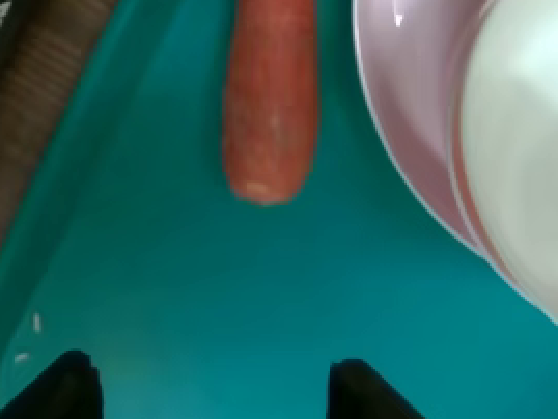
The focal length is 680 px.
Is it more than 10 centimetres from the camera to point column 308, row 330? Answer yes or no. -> Yes.
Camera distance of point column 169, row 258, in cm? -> Estimated at 23.5 centimetres.
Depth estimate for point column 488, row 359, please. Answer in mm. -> Estimated at 250 millimetres.
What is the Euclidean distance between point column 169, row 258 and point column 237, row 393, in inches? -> Close to 2.2 inches.
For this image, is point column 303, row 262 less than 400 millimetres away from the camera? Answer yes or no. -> Yes.
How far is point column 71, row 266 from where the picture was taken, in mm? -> Point column 71, row 266 sits about 234 millimetres away.
